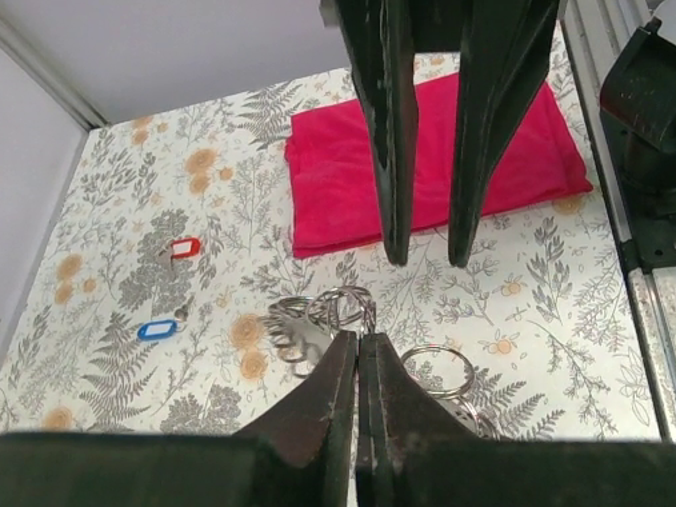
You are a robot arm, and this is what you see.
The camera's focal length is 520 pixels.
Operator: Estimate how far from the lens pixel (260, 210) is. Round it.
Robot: 63 cm
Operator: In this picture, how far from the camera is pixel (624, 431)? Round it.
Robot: 38 cm
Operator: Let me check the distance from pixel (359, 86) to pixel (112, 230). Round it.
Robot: 65 cm
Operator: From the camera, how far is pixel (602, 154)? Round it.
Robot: 51 cm
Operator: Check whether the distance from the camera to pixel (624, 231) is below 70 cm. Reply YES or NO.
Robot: YES
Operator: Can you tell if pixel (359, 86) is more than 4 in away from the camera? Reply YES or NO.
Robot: YES
